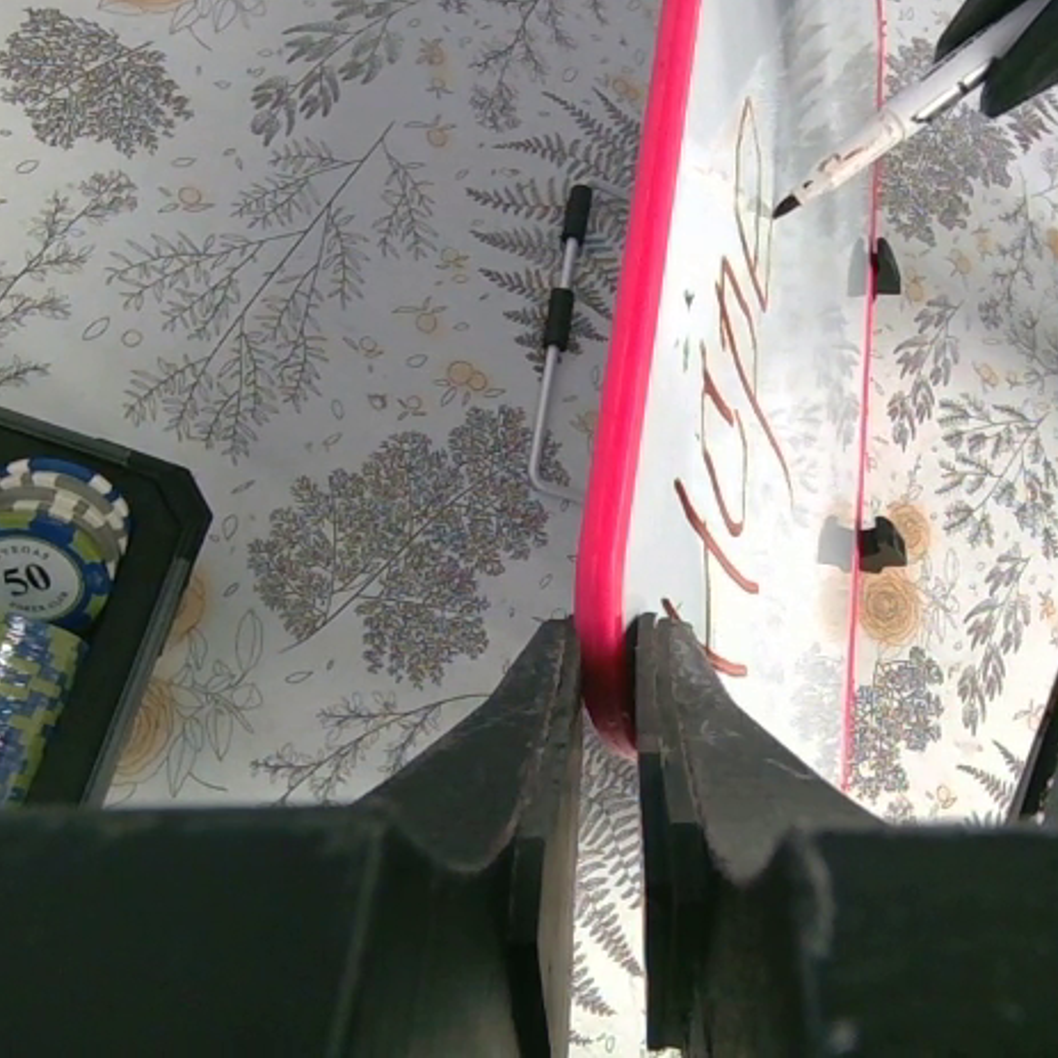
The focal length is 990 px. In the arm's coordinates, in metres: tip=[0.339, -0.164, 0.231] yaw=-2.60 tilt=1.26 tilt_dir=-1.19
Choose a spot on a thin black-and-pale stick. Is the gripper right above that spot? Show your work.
Thin black-and-pale stick: pixel (551, 353)
Going straight down, the gripper lands at: (349, 769)
Error right in the image ≈ 0.065 m
Error up in the image ≈ 0.172 m
Image right, in the arm's axes = (cos(yaw), sin(yaw)) = (cos(-2.60), sin(-2.60)) = (-0.857, -0.516)
Image up, in the arm's axes = (-sin(yaw), cos(yaw)) = (0.516, -0.857)
Move = error right × image right + error up × image up = 0.065 × (-0.857, -0.516) + 0.172 × (0.516, -0.857) = (0.033, -0.181) m
New position = tip + move = (0.339, -0.164) + (0.033, -0.181) = (0.372, -0.345) m
Distance to move = √(0.033² + (-0.181)²) = 0.184 m
Lined up (within 0.02 m)? 0.184 ≥ 0.02, so no
